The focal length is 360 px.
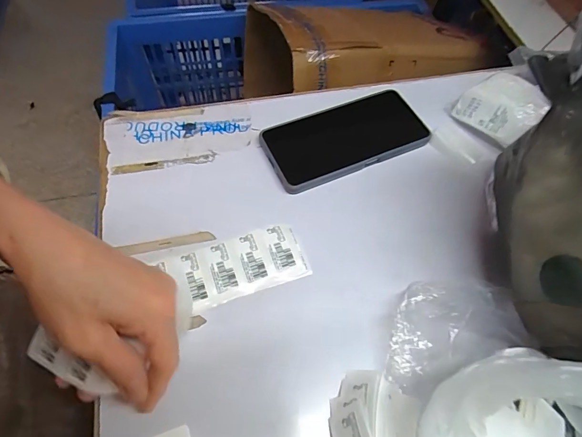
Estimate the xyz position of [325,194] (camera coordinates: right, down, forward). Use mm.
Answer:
(34, -23, 350)

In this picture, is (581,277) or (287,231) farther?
(287,231)

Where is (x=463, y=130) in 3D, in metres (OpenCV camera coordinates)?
(0.185, -0.094, 0.385)

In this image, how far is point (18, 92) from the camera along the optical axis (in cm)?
136.8

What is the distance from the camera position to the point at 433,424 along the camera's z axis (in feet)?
0.650

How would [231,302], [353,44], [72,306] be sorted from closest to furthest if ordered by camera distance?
[72,306]
[231,302]
[353,44]

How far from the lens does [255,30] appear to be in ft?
2.982

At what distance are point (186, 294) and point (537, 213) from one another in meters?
0.257

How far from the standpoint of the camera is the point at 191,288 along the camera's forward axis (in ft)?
0.945

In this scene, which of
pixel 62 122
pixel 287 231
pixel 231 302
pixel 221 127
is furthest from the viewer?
pixel 62 122

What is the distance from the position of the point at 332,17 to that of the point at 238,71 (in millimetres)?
329

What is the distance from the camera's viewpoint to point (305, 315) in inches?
11.35

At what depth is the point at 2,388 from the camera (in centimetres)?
26.5

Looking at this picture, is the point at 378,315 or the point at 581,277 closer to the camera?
the point at 581,277

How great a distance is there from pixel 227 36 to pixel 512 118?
31.85 inches

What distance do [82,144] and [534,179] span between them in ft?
4.804

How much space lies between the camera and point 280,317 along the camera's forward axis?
28.6 cm

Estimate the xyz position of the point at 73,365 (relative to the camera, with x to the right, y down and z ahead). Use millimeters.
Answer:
(-141, 95, 232)

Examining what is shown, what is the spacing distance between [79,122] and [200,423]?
1426 mm

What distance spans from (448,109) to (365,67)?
11.65 inches

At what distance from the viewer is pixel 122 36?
0.923 meters

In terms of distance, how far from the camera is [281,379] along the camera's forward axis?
266 mm

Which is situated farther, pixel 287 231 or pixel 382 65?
pixel 382 65
